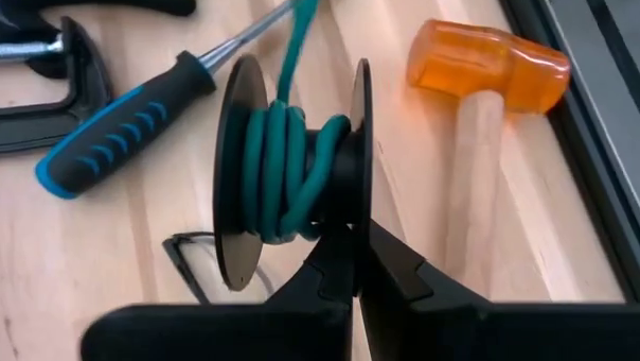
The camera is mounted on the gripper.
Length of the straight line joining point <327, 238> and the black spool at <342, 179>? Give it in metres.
~0.020 m.
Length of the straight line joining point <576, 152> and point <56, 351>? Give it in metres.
~0.377 m.
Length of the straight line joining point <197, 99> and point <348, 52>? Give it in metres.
~0.119 m.
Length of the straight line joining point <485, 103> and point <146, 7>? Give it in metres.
~0.254 m.
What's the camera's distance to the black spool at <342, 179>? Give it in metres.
~0.100 m.
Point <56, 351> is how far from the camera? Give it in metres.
~0.206 m.
